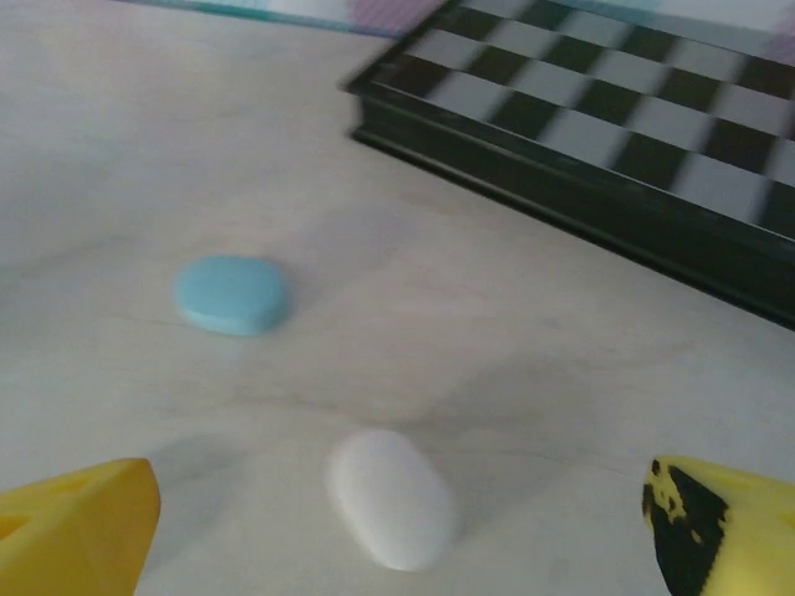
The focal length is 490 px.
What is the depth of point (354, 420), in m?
0.245
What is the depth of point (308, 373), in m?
0.259
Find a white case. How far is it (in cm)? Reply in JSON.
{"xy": [391, 498], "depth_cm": 20.1}
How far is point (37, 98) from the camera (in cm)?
40.3
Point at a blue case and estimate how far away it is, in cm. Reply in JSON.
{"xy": [232, 294], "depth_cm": 25.8}
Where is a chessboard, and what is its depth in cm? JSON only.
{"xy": [596, 138], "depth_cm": 29.2}
